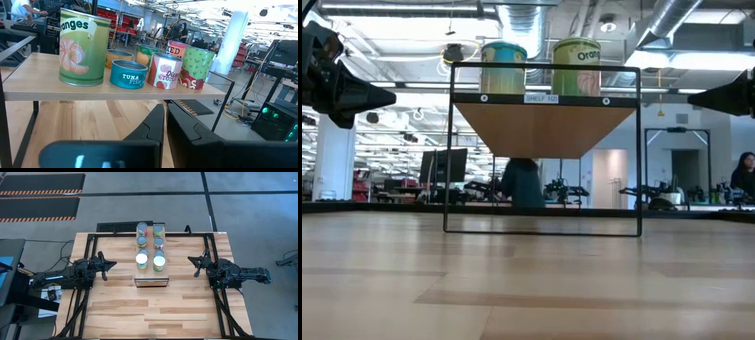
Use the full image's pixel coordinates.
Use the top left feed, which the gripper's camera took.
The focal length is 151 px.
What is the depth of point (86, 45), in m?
0.22
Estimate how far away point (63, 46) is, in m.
0.22
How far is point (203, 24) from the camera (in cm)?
426.3
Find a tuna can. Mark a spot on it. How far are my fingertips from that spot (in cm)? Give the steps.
Where the fingertips would meet: pixel (165, 110), depth ≈ 10.9 cm
Tuna can: pixel (129, 73), depth ≈ 26.3 cm
Ahead = object depth - fingertip depth = 26.3 - 10.9 = 15.4 cm
Right of the fingertips ≈ -4.7 cm
Down from the fingertips ≈ -3.9 cm
Total distance = sqrt(ahead^2 + right^2 + down^2) = sqrt(15.4^2 + (-4.7)^2 + (-3.9)^2) = 16.6 cm
